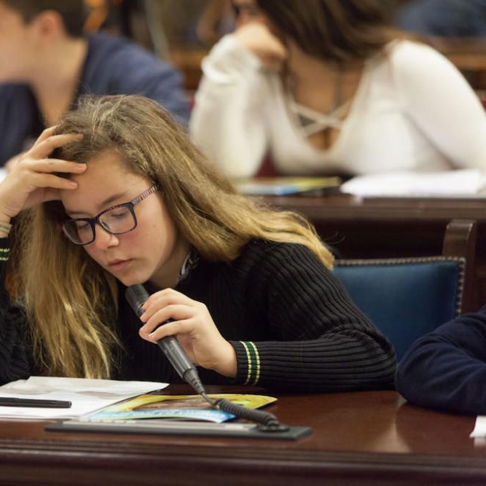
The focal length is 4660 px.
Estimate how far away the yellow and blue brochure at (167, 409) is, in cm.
792.2
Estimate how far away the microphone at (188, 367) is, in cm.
796.9
